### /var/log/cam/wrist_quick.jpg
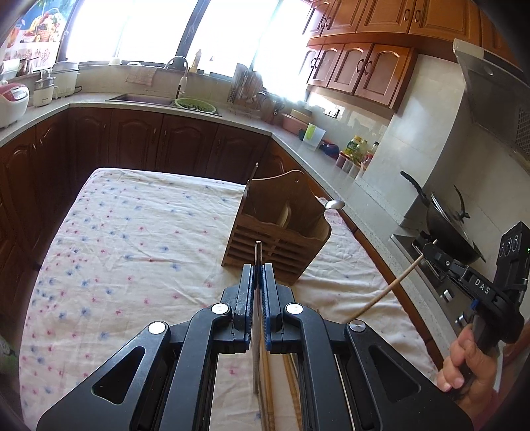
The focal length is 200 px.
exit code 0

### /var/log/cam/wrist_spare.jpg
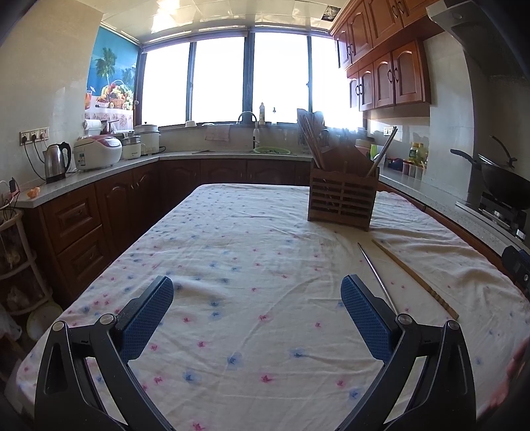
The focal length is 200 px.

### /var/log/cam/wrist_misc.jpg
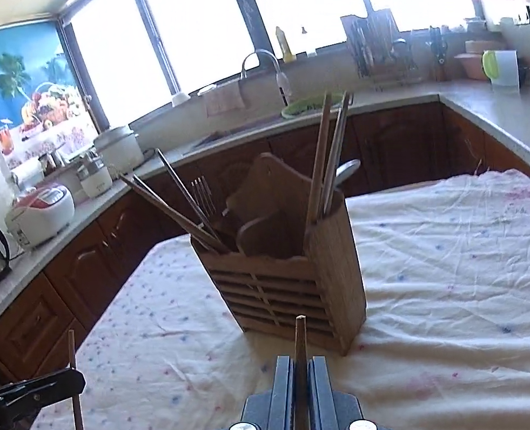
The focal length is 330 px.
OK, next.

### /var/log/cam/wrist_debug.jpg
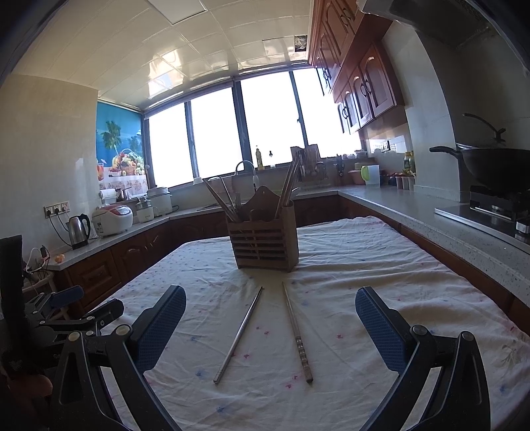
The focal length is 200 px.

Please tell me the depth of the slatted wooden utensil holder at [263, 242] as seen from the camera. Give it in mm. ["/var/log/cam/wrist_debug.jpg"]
442
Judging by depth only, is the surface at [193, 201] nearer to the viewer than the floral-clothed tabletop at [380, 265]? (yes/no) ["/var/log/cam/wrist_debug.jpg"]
no
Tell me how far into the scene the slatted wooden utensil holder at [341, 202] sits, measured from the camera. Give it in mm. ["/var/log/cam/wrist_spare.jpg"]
401
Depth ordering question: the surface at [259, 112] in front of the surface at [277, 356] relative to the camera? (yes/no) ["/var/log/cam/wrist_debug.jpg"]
no
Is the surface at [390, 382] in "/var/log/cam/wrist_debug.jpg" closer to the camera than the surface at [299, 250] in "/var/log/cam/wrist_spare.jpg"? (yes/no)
yes
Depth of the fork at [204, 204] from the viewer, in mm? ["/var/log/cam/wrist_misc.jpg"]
354
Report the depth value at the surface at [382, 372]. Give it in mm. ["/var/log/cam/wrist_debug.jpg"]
145
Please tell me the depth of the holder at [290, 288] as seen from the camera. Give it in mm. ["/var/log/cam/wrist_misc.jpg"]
287
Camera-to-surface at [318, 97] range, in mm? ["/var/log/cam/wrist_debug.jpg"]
1926
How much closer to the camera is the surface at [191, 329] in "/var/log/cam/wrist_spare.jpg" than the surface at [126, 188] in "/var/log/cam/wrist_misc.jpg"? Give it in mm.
1354
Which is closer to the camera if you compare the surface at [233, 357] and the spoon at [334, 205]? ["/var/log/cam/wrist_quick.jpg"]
surface at [233, 357]
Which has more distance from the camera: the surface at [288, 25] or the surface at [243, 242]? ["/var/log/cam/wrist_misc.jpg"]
surface at [288, 25]
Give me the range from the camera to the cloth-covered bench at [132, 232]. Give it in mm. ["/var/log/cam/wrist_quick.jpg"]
331
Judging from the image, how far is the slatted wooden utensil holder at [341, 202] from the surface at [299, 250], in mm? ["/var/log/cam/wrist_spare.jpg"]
158
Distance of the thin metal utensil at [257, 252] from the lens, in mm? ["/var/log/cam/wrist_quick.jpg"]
139
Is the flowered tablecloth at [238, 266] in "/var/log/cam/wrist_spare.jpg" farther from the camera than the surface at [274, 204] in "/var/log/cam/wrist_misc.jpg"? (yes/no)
no
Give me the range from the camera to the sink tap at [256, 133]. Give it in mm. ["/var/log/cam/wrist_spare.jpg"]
1742
